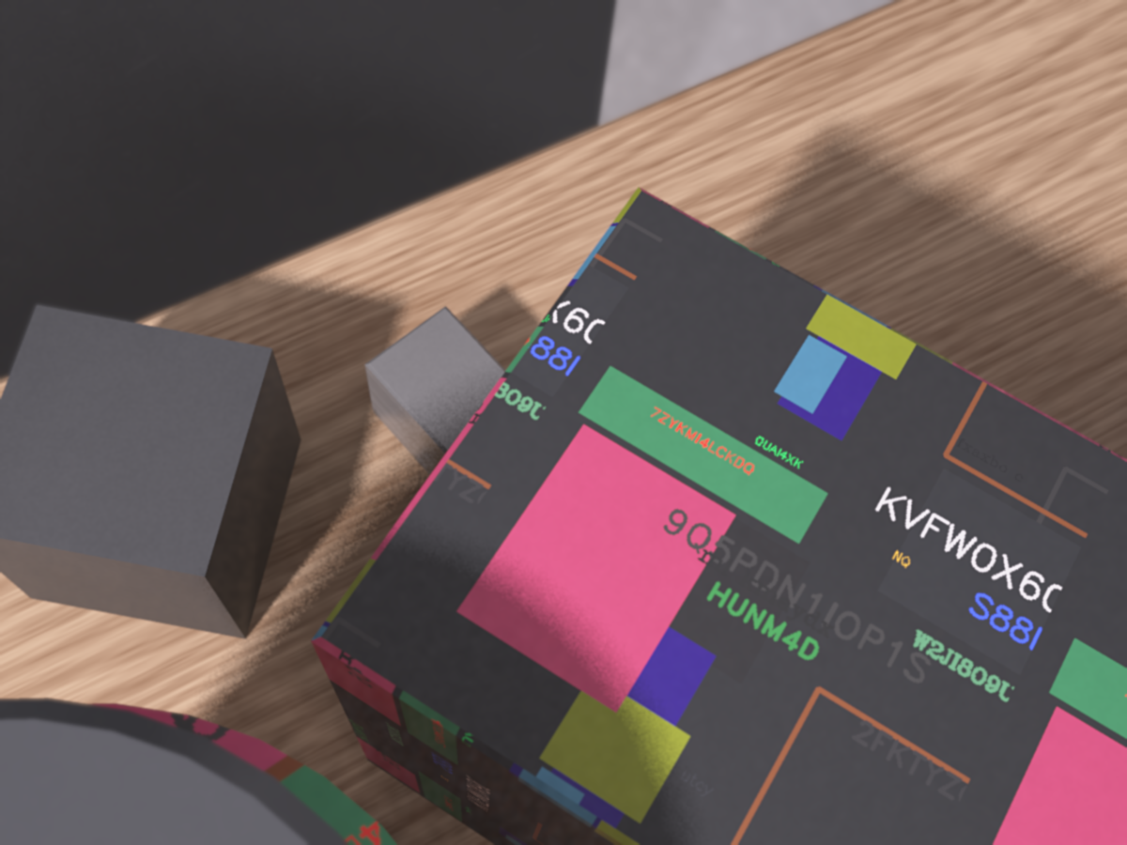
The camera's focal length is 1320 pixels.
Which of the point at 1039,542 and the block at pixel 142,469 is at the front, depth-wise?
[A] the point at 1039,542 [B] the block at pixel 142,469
A

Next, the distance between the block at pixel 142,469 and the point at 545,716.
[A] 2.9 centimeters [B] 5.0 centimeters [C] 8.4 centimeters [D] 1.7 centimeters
C

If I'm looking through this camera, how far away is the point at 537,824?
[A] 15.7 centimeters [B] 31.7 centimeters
A

